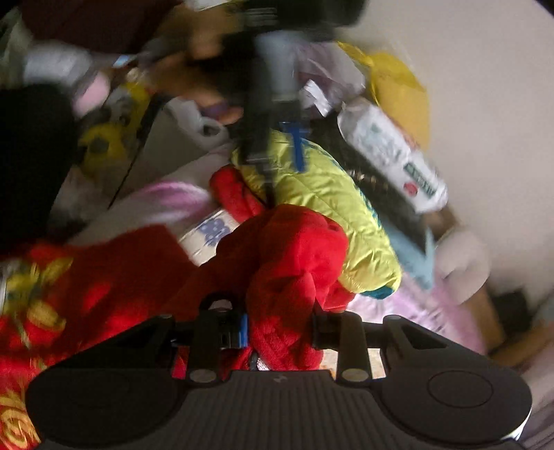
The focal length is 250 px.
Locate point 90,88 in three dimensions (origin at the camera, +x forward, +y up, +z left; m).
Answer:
(0.514, 0.449, 0.568)

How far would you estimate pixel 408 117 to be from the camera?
0.80m

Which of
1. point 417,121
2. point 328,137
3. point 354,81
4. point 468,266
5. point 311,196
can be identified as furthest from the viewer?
point 468,266

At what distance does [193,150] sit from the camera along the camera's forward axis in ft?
1.92

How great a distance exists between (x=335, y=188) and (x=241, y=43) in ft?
0.73

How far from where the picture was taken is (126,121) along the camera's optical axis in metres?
0.61

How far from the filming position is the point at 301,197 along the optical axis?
330 millimetres

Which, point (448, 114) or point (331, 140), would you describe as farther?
point (448, 114)

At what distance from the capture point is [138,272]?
0.19 m

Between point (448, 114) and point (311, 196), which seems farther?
point (448, 114)

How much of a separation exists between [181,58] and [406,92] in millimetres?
875

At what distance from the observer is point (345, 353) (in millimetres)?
65

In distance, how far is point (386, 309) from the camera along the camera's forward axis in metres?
0.54

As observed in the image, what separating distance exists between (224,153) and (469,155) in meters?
1.12

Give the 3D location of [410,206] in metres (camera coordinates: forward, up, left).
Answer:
(0.780, 0.105, -0.436)

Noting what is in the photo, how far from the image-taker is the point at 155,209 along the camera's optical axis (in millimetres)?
300

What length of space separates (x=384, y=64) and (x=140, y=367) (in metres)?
1.02

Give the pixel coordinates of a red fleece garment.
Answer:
[294,249]

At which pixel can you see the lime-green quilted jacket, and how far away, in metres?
[332,194], 0.327 metres
